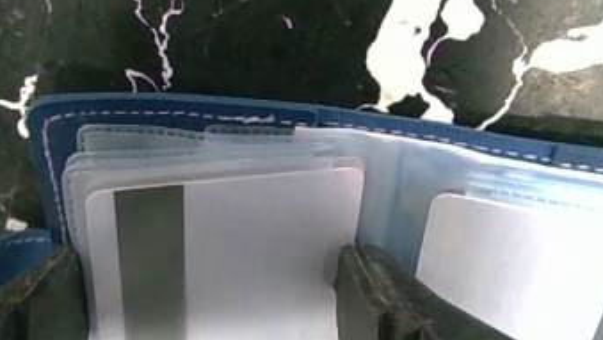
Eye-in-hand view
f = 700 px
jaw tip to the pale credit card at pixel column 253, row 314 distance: 1.5 centimeters
